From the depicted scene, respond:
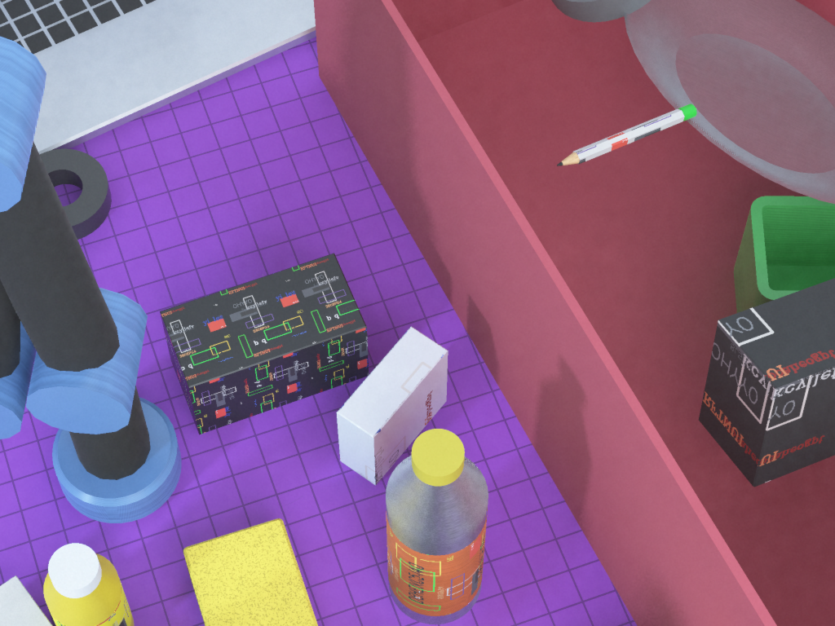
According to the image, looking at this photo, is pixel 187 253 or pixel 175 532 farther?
pixel 187 253

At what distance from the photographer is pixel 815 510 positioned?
4.244 ft

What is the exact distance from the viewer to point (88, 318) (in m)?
1.105

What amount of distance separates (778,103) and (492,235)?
0.921 ft

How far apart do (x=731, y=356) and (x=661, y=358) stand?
0.166m

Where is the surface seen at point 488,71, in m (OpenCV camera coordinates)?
(0.054, -0.182, 1.471)

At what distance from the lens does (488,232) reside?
1.215 meters

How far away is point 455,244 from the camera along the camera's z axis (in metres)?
1.298

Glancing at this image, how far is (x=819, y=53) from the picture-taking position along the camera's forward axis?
1429 mm

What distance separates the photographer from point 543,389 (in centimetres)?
124.0

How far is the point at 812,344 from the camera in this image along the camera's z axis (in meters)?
1.176

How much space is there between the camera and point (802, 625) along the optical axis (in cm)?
125.4

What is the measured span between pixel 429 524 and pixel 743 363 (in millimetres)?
215

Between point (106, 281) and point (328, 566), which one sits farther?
point (106, 281)

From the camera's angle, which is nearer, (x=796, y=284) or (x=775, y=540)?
(x=775, y=540)

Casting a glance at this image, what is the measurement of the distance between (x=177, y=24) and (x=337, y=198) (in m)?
0.194

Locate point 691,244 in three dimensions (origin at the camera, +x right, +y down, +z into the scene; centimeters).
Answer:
(19.6, -4.9, 139.6)
